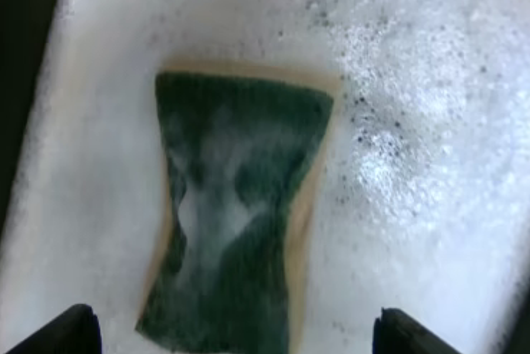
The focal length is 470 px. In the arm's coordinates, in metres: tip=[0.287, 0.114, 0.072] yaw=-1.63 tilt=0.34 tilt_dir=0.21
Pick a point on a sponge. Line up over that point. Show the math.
Sponge: at (235, 215)
Going straight down, the gripper lands at: (247, 259)
Error right in the image ≈ -0.004 m
Error up in the image ≈ 0.013 m
Image right, in the arm's axes = (cos(yaw), sin(yaw)) = (cos(-1.63), sin(-1.63)) = (-0.059, -0.998)
Image up, in the arm's axes = (-sin(yaw), cos(yaw)) = (0.998, -0.059)
Move = error right × image right + error up × image up = -0.004 × (-0.059, -0.998) + 0.013 × (0.998, -0.059) = (0.013, 0.003) m
New position = tip + move = (0.287, 0.114) + (0.013, 0.003) = (0.300, 0.117) m
Distance to move = √(0.013² + 0.003²) = 0.013 m
Lined up before moving (within 0.02 m)? 0.013 < 0.02, so yes
